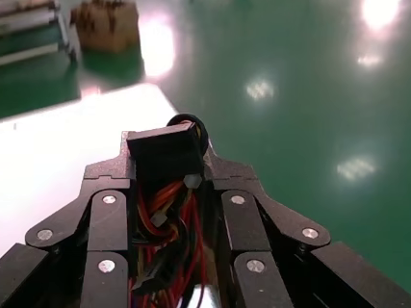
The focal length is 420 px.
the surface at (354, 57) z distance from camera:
8 ft
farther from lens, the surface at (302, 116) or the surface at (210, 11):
the surface at (210, 11)
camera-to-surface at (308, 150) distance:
6 ft
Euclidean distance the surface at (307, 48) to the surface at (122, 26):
4 ft
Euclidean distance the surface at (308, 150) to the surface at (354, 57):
3 ft
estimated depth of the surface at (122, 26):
9 ft
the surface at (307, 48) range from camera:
9 ft
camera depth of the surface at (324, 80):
8 ft
